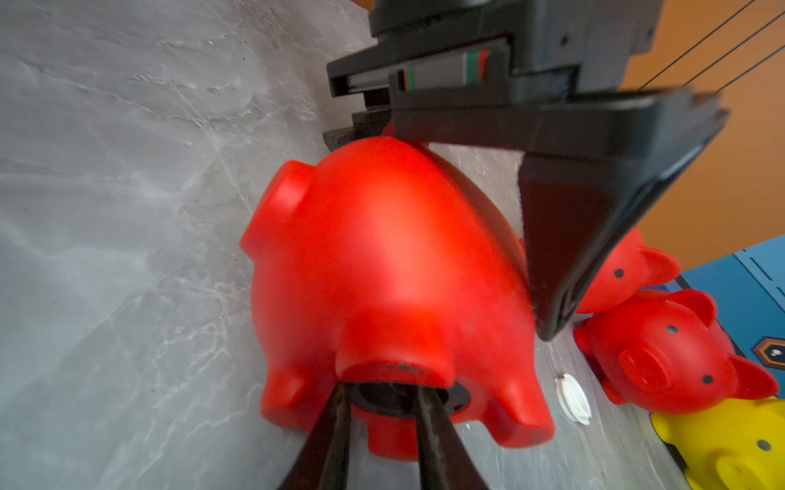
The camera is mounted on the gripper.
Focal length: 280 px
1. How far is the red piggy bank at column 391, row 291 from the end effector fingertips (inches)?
1.7 in
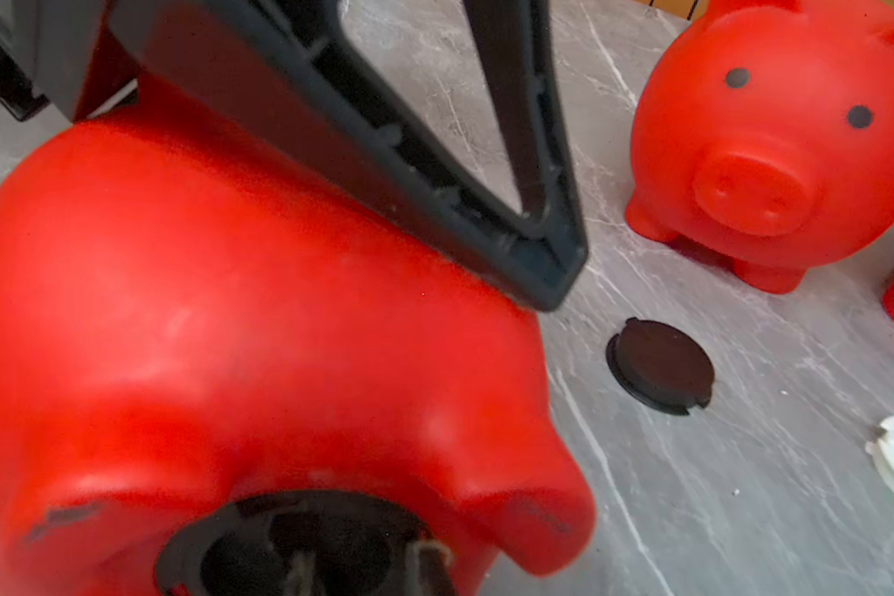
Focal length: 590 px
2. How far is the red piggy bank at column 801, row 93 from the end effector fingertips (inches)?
8.0 in
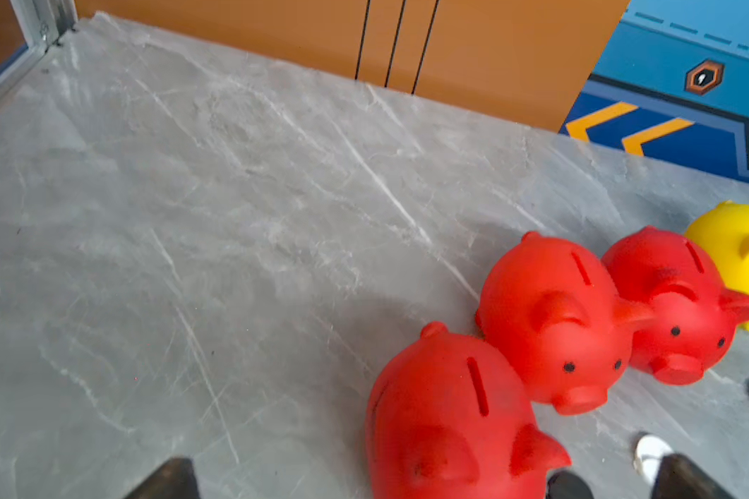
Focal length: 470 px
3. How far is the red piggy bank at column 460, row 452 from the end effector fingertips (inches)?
5.8 in
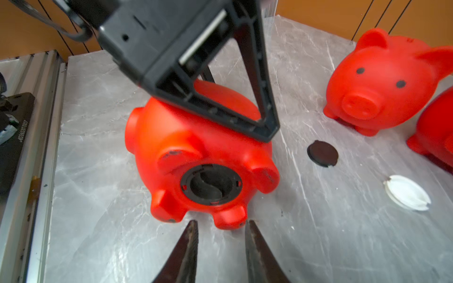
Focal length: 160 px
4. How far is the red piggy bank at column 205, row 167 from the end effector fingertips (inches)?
1.4 in
